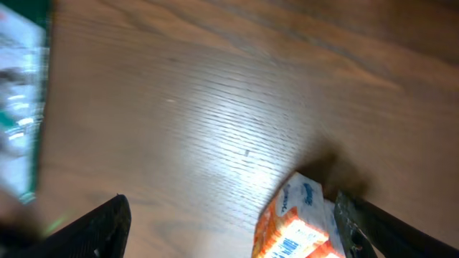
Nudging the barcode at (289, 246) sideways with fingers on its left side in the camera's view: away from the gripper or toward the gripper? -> away from the gripper
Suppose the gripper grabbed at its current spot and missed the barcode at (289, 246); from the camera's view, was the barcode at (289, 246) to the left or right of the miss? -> right
